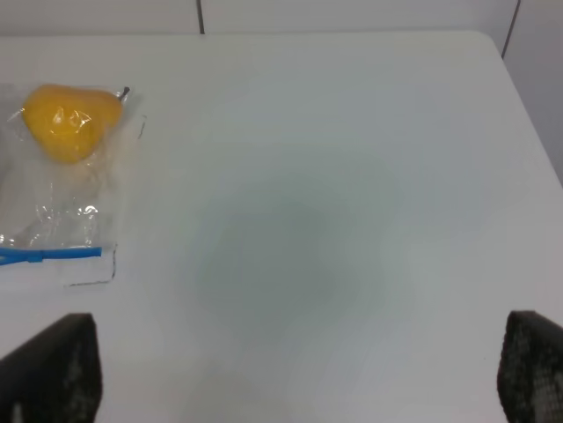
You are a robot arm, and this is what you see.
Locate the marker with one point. marker not found
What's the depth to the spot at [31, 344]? 101 mm
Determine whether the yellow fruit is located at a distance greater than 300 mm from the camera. yes
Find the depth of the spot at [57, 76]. 625 mm
